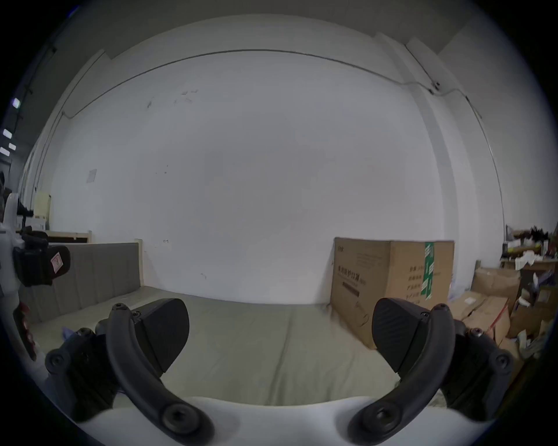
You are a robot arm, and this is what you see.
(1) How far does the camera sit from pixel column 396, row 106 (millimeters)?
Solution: Around 1257 mm.
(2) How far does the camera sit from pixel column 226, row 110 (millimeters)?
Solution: Around 1169 mm.
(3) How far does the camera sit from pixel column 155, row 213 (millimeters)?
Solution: Around 1073 mm.
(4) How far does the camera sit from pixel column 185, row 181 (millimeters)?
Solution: Around 1109 mm.
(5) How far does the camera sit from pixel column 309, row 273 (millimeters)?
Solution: Around 1130 mm.
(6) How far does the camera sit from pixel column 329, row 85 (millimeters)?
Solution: Around 1247 mm.
